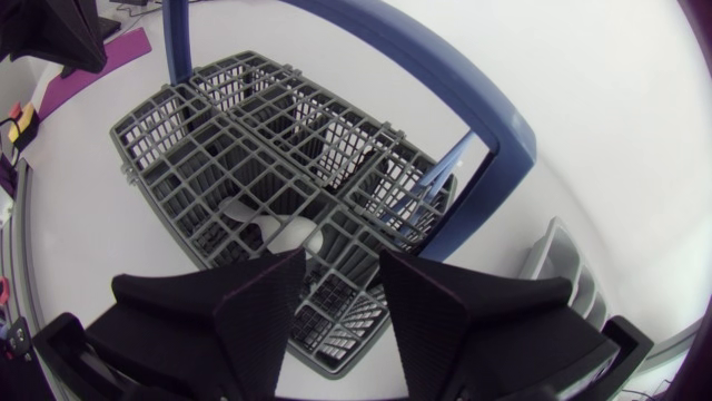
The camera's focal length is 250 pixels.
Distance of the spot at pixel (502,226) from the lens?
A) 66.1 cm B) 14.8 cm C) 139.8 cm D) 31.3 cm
D) 31.3 cm
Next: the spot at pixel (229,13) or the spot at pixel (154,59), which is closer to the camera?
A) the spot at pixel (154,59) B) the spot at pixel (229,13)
A) the spot at pixel (154,59)
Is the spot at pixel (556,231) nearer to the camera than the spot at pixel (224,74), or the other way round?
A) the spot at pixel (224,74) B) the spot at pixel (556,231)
A) the spot at pixel (224,74)
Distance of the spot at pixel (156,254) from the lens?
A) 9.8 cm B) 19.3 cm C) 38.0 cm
B) 19.3 cm
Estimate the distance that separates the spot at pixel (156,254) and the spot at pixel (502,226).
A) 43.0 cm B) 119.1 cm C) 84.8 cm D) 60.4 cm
A) 43.0 cm
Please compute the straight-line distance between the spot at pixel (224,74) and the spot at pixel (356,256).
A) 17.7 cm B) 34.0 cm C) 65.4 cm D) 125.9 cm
A) 17.7 cm
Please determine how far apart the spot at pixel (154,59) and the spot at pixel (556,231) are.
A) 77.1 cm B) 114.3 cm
A) 77.1 cm
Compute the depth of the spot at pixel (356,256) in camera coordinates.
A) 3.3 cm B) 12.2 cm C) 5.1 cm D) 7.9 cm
B) 12.2 cm
